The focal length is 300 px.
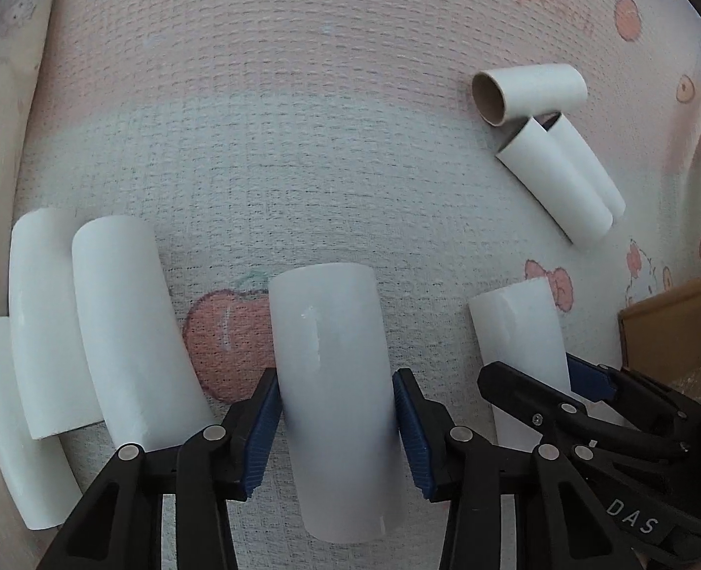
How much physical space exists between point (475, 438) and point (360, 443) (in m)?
0.04

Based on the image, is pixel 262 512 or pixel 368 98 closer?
pixel 262 512

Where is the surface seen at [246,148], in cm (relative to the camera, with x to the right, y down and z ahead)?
(-5.7, -7.7, 14.9)

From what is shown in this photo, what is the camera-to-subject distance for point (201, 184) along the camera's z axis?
0.14m

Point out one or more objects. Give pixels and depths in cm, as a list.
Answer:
- white tube (334, 395): 9.8 cm
- waffle-weave blanket (298, 166): 15.4 cm

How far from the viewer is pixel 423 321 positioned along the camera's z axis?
0.512 feet

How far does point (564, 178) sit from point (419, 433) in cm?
19.7

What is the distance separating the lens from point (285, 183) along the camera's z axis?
0.15 meters

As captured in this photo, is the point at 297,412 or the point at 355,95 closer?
the point at 297,412

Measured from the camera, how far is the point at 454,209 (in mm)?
173

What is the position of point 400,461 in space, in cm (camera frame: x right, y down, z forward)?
(2.0, 6.9, 10.3)

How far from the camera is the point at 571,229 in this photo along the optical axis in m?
0.19

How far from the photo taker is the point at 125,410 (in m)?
0.08

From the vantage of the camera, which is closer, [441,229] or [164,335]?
[164,335]

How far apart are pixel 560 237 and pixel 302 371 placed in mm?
217

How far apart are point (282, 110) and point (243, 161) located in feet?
0.14

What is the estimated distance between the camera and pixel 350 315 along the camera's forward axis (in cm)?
10.4

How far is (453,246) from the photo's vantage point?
0.552 ft
